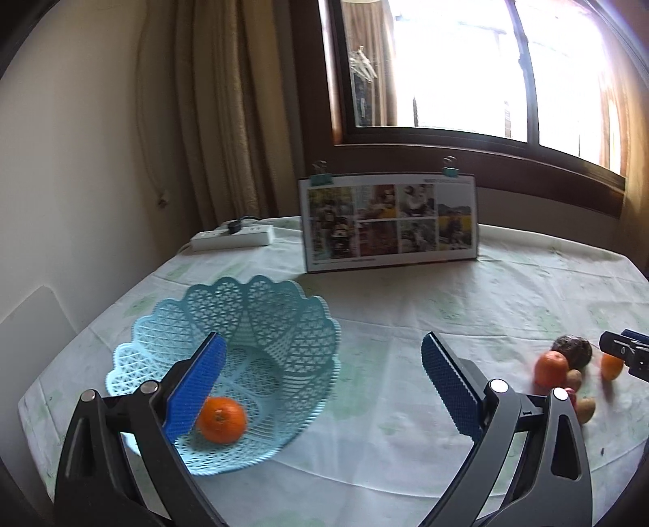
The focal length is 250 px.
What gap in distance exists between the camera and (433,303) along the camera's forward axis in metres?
0.287

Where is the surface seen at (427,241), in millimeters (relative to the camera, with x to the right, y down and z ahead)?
(165, -38, 365)

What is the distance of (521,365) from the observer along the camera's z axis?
0.584 ft

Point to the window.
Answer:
(466, 69)

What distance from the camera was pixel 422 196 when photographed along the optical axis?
1.155ft

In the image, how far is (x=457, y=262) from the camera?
0.366 metres

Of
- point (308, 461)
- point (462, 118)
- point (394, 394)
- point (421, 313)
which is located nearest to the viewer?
point (308, 461)

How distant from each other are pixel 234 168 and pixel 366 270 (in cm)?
56.9

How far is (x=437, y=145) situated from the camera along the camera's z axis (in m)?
0.697

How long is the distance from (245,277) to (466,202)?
37.9 cm

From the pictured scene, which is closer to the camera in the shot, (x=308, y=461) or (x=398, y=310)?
(x=308, y=461)

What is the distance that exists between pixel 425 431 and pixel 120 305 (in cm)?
47.9

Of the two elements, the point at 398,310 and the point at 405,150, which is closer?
the point at 398,310

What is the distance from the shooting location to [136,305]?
1.091 ft

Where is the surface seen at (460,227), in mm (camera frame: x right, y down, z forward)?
(226, -63, 359)

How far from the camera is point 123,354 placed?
0.569 feet

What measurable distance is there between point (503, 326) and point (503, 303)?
0.157 ft

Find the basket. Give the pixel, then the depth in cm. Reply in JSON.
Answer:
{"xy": [283, 324], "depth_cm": 25.0}

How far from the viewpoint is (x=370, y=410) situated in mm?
177
